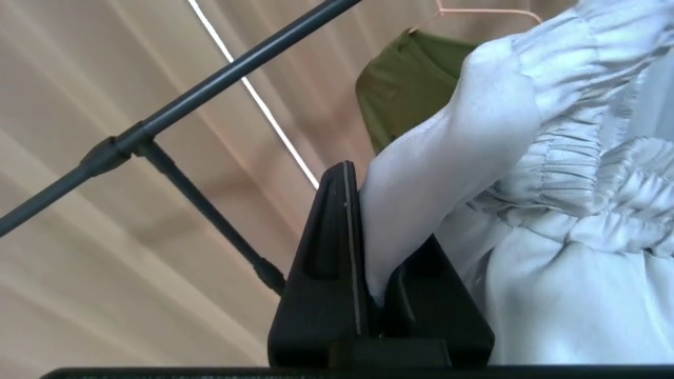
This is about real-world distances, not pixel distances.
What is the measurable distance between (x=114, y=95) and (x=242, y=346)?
0.833m

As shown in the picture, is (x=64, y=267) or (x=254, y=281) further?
(x=254, y=281)

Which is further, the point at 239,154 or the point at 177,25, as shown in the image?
the point at 239,154

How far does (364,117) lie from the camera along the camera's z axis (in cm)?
67.3

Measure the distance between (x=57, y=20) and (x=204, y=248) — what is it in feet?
1.762

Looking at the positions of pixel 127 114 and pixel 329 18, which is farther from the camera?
pixel 127 114

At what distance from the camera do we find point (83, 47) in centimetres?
56.7

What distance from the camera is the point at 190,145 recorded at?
0.718 meters

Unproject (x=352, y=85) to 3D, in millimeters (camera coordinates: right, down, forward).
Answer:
(46, -220, 728)

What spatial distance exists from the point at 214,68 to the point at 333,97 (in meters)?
0.248

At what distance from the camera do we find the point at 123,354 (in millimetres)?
932

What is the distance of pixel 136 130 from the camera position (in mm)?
409

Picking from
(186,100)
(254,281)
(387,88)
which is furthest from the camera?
(254,281)

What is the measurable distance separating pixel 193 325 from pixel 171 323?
0.068 meters

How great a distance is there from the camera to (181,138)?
27.68 inches

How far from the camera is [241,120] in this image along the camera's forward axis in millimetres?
718

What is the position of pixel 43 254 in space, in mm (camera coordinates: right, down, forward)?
(-613, 138, 737)

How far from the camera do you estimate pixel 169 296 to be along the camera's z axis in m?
0.932

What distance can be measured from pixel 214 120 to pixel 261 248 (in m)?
0.338

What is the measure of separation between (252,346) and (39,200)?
816mm

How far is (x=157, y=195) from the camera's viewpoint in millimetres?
766

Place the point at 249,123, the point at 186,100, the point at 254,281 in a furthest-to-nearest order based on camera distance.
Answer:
the point at 254,281, the point at 249,123, the point at 186,100

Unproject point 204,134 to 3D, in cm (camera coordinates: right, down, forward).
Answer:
(-26.9, -12.0, 74.1)
